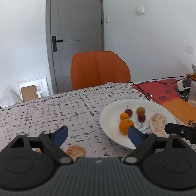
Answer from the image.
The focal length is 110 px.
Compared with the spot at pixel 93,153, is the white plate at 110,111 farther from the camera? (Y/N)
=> Y
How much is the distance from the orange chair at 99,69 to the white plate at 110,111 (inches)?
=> My estimate is 22.4 inches.
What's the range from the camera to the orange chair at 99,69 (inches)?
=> Maybe 32.2 inches.
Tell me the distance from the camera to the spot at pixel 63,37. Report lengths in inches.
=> Around 54.1 inches.
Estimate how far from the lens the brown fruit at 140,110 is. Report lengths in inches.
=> 12.3 inches from the camera.
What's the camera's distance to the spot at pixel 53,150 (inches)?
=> Roughly 2.7 inches.
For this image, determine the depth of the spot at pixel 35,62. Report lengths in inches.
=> About 53.9 inches.
